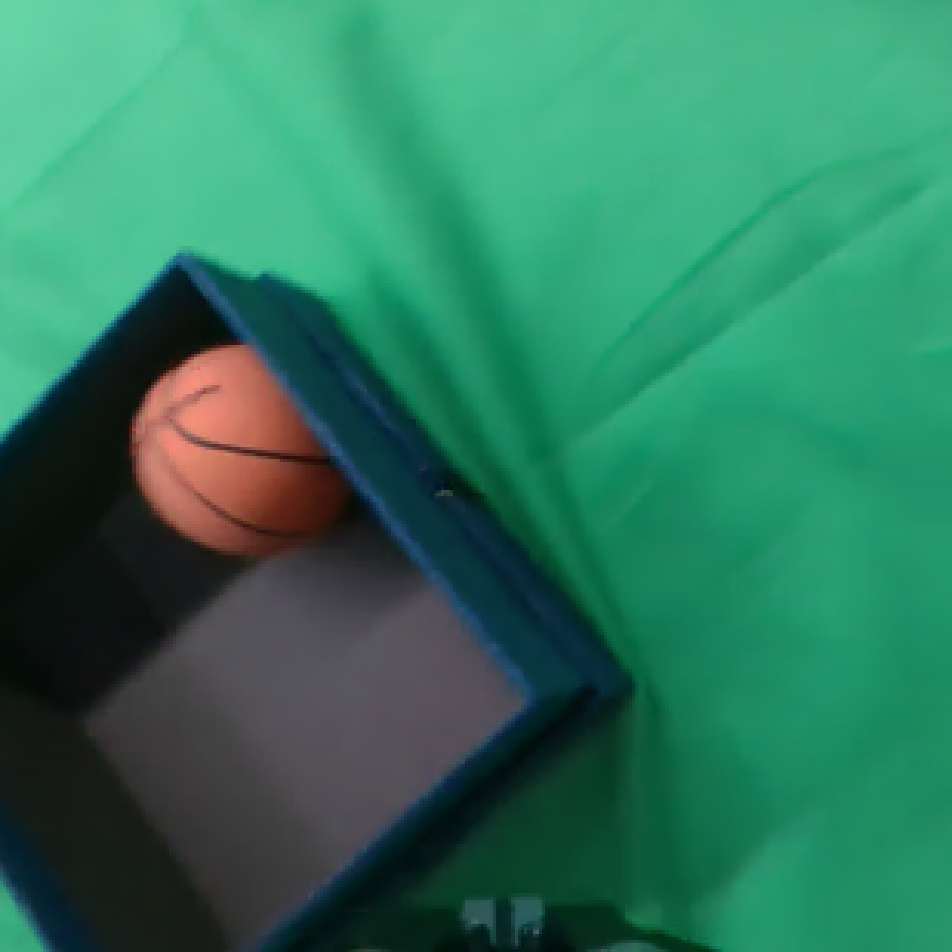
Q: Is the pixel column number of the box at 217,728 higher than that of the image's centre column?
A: No.
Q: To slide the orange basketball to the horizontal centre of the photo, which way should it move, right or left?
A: Right.
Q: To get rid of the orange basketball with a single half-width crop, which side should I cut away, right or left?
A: Left.
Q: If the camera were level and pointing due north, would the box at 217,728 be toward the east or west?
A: West.
